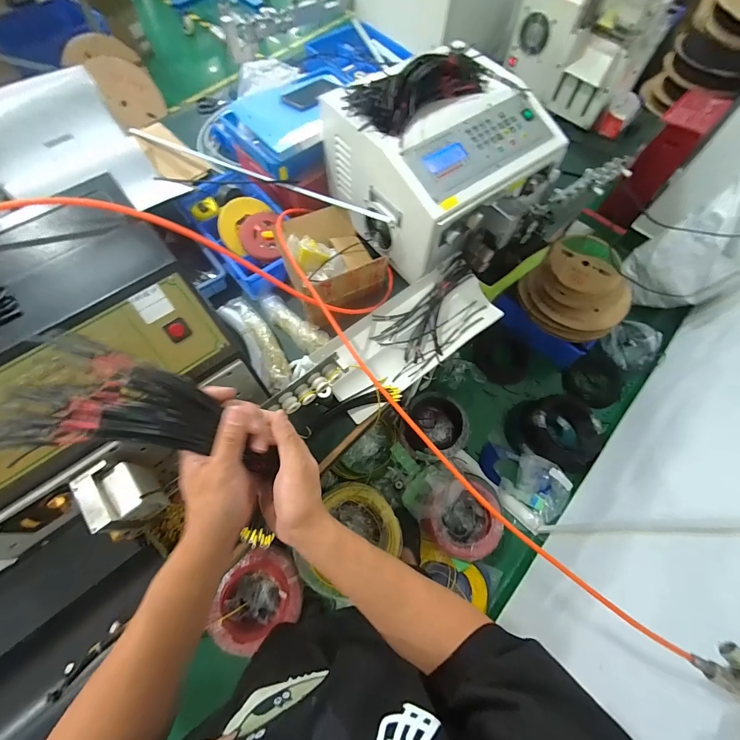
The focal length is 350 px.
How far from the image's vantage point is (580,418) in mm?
1487

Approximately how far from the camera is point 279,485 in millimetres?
353

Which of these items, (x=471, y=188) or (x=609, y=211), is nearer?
(x=471, y=188)

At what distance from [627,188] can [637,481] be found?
1.66 meters

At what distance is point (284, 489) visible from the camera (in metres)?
0.35

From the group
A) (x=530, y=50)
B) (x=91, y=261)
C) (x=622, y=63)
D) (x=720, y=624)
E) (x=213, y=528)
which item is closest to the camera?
(x=213, y=528)

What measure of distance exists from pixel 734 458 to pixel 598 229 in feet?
5.51

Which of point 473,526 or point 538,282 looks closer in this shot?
point 473,526

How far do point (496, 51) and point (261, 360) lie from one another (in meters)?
1.43

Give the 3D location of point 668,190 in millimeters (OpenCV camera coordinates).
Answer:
(1662, -1001, 1964)

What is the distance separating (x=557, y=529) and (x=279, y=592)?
1011mm

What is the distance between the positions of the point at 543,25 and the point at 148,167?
132.8 centimetres

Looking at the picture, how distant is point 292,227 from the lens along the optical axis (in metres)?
0.81

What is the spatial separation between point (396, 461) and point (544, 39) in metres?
1.59

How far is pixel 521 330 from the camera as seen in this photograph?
1.57 metres

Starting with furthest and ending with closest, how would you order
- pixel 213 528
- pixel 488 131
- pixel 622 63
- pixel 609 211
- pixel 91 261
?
1. pixel 609 211
2. pixel 622 63
3. pixel 488 131
4. pixel 91 261
5. pixel 213 528

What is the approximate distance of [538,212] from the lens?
0.94 metres

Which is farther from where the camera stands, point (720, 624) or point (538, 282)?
point (538, 282)

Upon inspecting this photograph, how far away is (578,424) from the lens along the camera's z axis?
148.3cm

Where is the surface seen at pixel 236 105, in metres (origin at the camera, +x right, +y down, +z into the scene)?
(-0.345, -0.685, 0.916)

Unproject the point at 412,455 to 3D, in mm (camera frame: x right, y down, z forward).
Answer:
(179, 357, 1478)

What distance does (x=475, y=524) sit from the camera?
1.30 meters

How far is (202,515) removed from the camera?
32.5 centimetres
